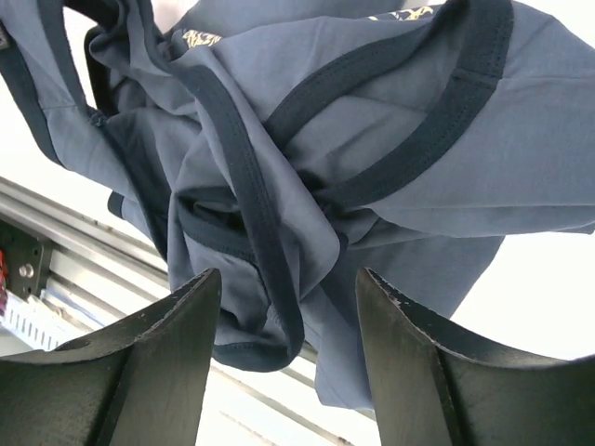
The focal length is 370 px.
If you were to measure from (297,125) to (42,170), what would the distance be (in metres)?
0.317

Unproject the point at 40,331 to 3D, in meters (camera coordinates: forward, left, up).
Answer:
(0.370, 0.264, -0.108)

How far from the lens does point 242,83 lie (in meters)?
0.187

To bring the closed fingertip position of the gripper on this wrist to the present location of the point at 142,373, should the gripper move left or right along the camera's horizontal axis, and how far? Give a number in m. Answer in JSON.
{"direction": "left", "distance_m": 0.026}

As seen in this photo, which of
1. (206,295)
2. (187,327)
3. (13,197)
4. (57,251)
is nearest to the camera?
(187,327)

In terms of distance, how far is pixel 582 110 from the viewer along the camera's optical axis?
5.12 inches

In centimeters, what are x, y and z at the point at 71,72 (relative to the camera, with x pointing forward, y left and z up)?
(22.4, 14.1, 9.5)

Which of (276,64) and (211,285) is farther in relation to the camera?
(276,64)

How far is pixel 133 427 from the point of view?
0.221 ft

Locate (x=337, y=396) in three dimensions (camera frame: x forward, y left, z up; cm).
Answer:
(22.3, -2.5, -10.5)

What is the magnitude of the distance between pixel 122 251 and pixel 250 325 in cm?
18.4

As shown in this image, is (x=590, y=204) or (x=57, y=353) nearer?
(x=57, y=353)

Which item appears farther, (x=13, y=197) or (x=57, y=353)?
(x=13, y=197)

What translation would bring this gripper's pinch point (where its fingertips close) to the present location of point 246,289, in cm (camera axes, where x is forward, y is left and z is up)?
(5.5, 2.5, -1.5)

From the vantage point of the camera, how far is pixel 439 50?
6.15 inches

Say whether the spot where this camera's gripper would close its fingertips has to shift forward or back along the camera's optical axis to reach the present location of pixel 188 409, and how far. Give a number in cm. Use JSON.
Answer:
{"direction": "back", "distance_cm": 4.9}

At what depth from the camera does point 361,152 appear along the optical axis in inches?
6.91

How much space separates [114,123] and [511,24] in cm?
23.8

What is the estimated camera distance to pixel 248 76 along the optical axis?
186mm

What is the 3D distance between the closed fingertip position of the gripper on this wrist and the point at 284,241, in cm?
3.8

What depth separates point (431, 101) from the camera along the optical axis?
0.543ft

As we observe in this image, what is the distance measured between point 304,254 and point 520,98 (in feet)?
0.378

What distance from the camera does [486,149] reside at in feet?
0.488

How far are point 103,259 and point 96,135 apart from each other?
13.6cm

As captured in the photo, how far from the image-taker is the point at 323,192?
0.596ft

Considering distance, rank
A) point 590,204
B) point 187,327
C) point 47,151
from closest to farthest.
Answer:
point 187,327, point 590,204, point 47,151

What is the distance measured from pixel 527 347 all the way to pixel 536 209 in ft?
0.280
